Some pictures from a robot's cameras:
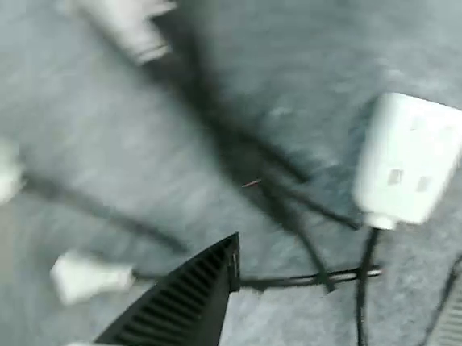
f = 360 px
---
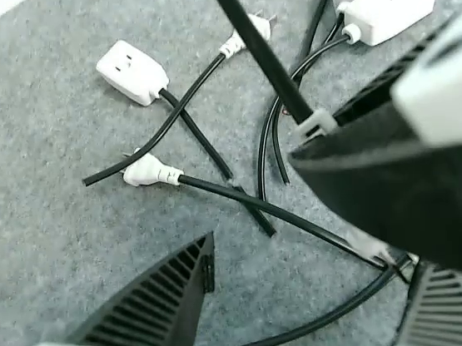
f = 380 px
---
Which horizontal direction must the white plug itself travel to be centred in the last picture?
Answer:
right
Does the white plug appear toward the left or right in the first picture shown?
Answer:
right
